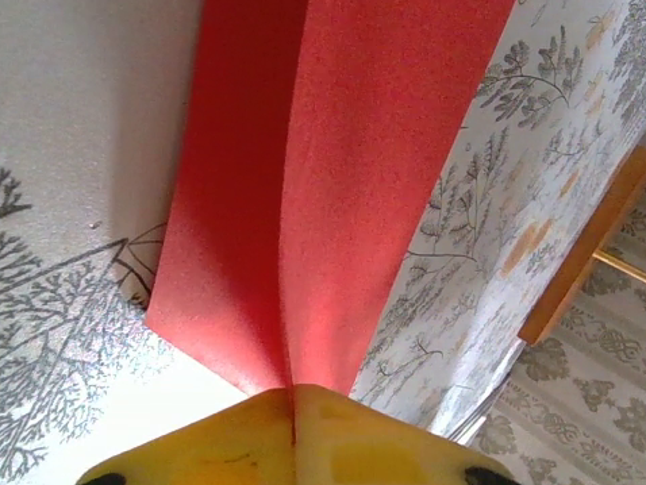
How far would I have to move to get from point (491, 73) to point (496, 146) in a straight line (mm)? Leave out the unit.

44

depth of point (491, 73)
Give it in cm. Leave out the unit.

15

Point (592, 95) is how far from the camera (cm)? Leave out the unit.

26

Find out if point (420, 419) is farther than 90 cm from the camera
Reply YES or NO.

NO

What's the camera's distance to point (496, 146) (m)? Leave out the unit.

0.19

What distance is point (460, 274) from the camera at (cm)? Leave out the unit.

25

